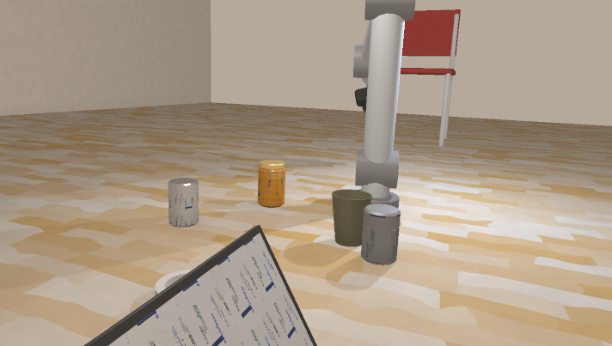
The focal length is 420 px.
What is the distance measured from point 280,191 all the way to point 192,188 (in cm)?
28.2

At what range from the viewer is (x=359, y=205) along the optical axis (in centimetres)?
93.3

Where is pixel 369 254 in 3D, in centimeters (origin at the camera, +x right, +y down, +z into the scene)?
(12.9, 16.7, 87.8)

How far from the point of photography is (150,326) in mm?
342

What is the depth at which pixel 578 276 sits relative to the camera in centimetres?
87.2

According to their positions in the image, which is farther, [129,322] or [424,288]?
[424,288]

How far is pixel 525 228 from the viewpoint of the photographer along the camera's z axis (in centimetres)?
114.4

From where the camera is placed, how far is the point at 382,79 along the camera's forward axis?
1114mm

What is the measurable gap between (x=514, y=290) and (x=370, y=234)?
0.274 metres

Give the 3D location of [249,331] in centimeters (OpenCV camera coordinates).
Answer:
(-5.9, 16.7, 44.7)

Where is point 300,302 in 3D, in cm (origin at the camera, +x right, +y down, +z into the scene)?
(-1.0, 21.7, 71.5)

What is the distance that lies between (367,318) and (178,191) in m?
0.555

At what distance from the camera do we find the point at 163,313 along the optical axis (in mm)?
358

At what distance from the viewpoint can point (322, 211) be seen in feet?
3.975

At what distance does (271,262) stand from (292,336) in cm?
9.1

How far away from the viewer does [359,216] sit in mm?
943

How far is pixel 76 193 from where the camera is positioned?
128.0cm

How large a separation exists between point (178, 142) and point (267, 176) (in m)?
1.287

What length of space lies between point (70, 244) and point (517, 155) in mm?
2205
